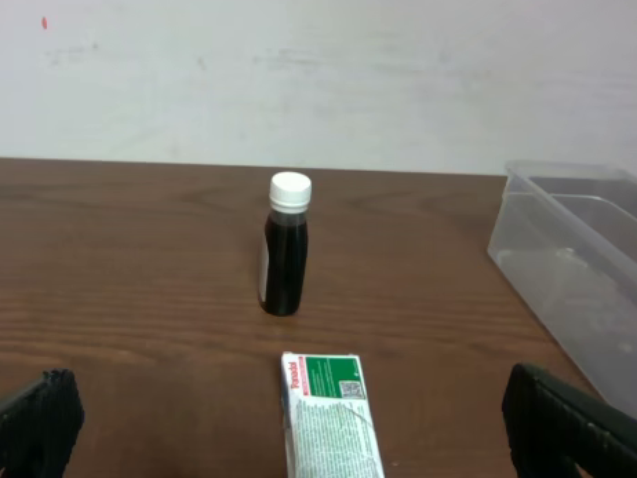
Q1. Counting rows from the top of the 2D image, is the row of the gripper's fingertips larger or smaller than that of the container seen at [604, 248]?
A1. The row number is larger for the gripper's fingertips.

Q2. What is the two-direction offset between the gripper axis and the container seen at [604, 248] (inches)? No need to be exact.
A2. You'd move 9 in right and 3 in down.

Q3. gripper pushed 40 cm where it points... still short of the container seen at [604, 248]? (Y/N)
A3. N

